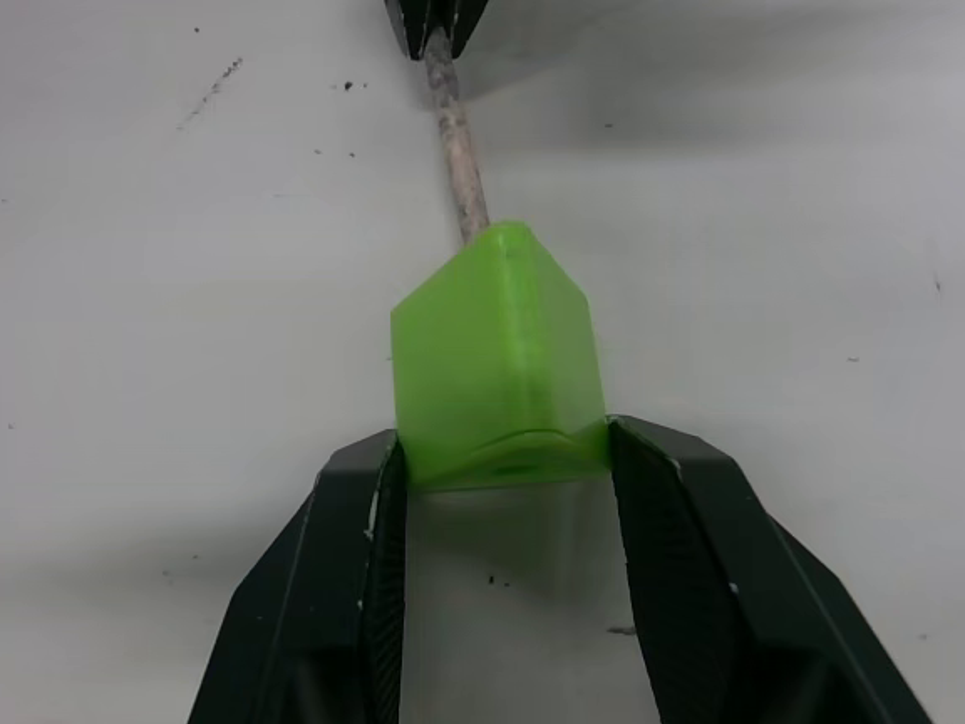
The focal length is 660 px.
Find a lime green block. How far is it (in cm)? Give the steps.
Pixel: (495, 351)
Edges: (483, 231), (507, 485)
Size in pixels = √((507 − 483)² + (485 − 231)²) = 255 px
Real size ≈ 3.4 cm
Depth = focal length × real size / size in pixels = 660 × 3.4 / 255 = 8.8 cm
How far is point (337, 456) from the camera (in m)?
0.084
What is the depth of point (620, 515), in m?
0.089
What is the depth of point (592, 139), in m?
0.115
